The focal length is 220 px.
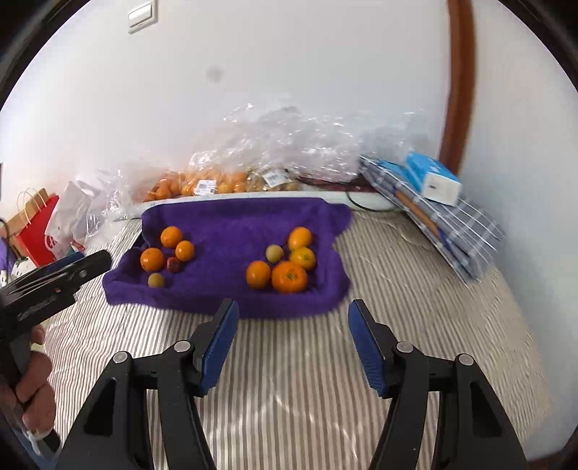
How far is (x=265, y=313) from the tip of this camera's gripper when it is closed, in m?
0.137

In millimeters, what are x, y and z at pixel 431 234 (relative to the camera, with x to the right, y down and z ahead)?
(229, -19, 320)

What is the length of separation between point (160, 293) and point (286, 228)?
0.221 meters

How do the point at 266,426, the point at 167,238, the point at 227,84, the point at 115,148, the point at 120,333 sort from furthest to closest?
the point at 115,148, the point at 227,84, the point at 167,238, the point at 120,333, the point at 266,426

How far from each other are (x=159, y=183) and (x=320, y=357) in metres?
0.521

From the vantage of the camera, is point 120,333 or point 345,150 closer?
point 120,333

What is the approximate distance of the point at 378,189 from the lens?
399 mm

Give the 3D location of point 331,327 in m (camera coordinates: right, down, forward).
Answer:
(0.046, 0.098, 0.252)

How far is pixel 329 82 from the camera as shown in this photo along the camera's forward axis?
40.9cm

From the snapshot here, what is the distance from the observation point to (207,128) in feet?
1.521

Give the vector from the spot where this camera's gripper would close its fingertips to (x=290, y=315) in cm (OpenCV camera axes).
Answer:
(-0.4, 4.6, 12.8)

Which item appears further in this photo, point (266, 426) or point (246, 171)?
point (246, 171)

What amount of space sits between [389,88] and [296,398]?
24.91 inches

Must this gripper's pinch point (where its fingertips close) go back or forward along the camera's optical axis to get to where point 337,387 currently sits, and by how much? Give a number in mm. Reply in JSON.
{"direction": "forward", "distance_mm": 69}

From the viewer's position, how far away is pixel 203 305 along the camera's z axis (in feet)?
0.825

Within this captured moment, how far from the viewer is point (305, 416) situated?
175mm

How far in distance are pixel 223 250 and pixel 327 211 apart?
181 millimetres

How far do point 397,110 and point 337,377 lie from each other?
0.588m

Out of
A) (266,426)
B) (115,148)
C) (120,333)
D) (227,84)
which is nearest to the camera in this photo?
(266,426)

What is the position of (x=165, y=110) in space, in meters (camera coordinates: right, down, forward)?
(-0.319, -0.338, 0.415)

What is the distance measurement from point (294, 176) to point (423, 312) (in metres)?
0.373

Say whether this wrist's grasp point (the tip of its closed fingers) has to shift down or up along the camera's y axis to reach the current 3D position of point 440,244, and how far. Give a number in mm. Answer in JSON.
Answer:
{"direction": "up", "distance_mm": 38}

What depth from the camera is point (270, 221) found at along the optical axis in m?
0.388

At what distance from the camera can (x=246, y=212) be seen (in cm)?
39.9

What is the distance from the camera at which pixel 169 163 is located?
19.95 inches

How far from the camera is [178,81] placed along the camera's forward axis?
1.214 ft
